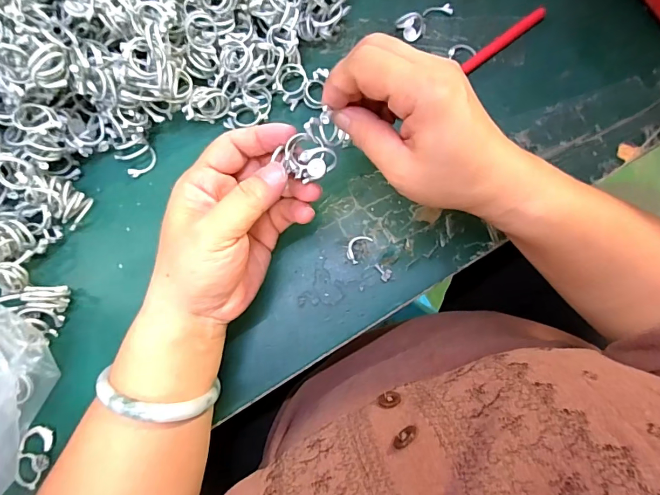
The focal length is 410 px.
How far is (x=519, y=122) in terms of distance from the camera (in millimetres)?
317

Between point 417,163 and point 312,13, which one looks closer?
point 417,163

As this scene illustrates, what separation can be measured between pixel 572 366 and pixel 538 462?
0.06m

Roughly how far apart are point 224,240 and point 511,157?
0.516 feet

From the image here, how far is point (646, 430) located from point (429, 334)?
196mm

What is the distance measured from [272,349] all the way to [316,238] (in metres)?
0.09

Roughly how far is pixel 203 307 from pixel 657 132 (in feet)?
1.18

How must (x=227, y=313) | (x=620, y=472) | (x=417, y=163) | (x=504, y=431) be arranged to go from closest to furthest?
(x=620, y=472), (x=504, y=431), (x=417, y=163), (x=227, y=313)

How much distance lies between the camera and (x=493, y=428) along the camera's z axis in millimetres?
172

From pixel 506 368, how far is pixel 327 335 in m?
0.13

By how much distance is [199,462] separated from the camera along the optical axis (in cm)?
27.0

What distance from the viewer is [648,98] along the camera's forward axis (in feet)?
1.03

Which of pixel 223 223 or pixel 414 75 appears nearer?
pixel 414 75

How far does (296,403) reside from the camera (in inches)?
13.63

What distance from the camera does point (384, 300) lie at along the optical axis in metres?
0.30

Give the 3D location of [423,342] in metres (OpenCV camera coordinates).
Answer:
(0.078, 0.079, 0.338)

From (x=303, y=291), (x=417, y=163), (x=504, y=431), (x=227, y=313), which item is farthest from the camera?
(x=303, y=291)

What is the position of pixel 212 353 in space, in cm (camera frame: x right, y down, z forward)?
(-7.1, 6.5, 25.5)

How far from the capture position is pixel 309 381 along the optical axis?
368 millimetres

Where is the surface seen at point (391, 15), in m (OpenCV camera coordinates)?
(0.051, -0.191, 0.335)

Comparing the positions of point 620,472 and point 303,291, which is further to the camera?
point 303,291

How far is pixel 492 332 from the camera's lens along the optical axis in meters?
0.32

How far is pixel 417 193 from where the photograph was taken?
0.708 ft
